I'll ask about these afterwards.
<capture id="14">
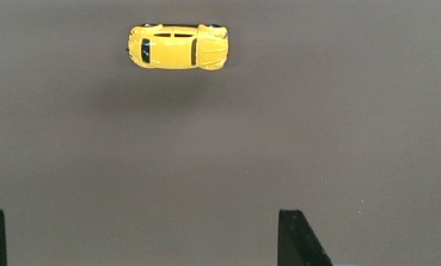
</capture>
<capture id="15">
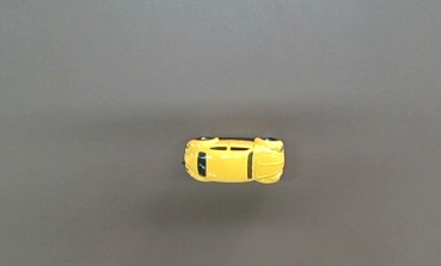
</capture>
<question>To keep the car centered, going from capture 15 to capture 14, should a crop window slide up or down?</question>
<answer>Up</answer>
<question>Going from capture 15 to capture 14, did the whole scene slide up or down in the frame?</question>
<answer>Up</answer>
